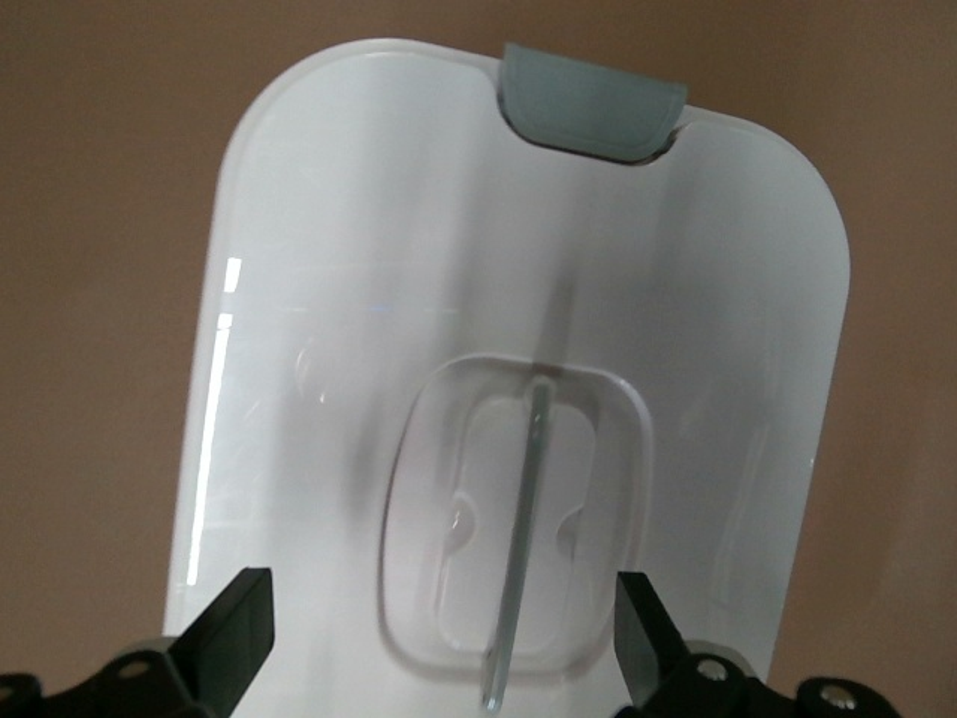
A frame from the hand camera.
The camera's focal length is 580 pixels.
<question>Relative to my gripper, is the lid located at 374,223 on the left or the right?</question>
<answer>Left.</answer>
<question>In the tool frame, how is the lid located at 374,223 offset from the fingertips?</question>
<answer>2.8 centimeters left / 10.8 centimeters up / 4.9 centimeters forward.</answer>
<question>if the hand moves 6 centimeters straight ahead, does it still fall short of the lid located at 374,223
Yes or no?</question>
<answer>No.</answer>
